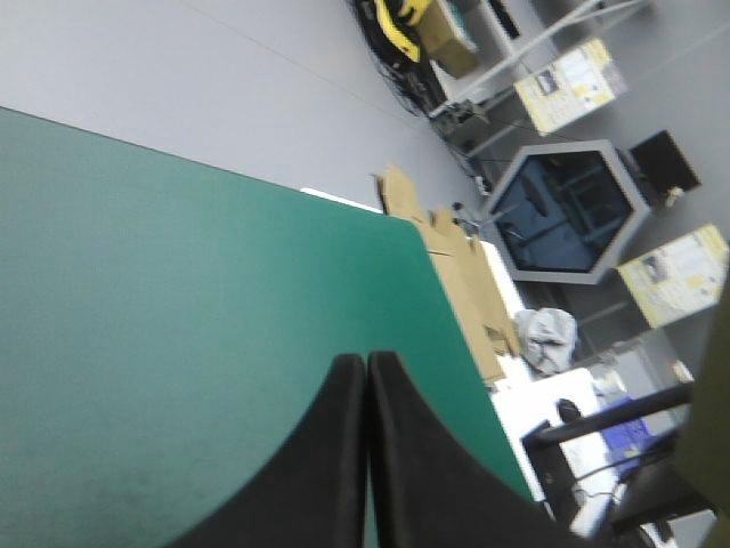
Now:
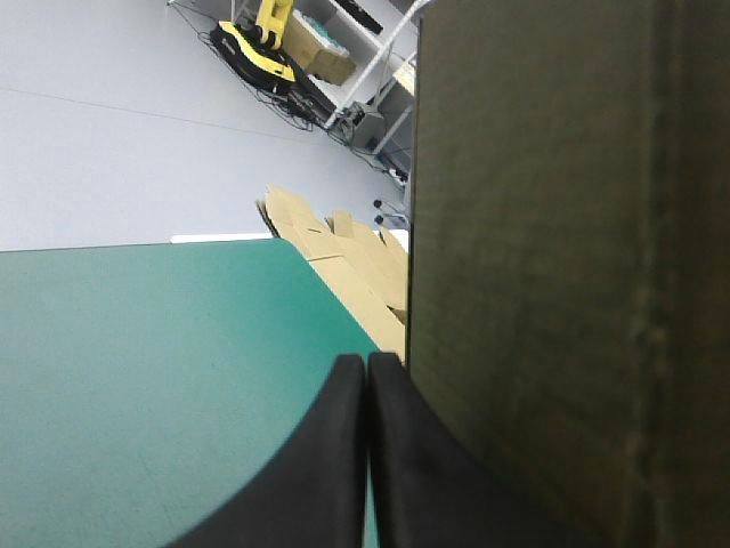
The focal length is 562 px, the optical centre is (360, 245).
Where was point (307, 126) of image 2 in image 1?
[414, 109]
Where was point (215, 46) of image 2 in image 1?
[354, 6]
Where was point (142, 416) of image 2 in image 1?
[288, 361]
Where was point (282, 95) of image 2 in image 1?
[400, 72]
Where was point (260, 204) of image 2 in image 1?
[378, 179]
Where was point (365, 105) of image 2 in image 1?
[476, 106]
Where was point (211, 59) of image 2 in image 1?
[348, 19]
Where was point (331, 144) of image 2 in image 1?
[430, 134]
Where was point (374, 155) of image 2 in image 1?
[467, 158]
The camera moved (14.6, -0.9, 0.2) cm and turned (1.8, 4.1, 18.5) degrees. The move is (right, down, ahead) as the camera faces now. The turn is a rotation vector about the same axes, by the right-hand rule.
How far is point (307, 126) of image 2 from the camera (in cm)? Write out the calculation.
Same point in image 1: (414, 109)
Lens distortion: small
With the camera's turn undone = (414, 109) rotated by (-1.8, -4.1, -18.5) degrees = (331, 124)
Disparity in x = 331 - 307 = 24 px
Pixels from centre = 331 - 360 = -29 px
Depth = (focal length · move right - pixels from centre · move ahead) / disparity = (562 · 14.6 - (-29) · 0.2) / 24 = (8205.2 - (-5.8)) / 24 = 8211 / 24 = 342.1 cm
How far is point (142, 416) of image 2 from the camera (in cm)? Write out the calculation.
Same point in image 1: (288, 361)
Lens distortion: small
With the camera's turn undone = (288, 361) rotated by (-1.8, -4.1, -18.5) degrees = (291, 404)
Disparity in x = 291 - 142 = 149 px
Pixels from centre = 291 - 360 = -69 px
Depth = (focal length · move right - pixels from centre · move ahead) / disparity = (562 · 14.6 - (-69) · 0.2) / 149 = (8205.2 - (-13.8)) / 149 = 8219 / 149 = 55.2 cm
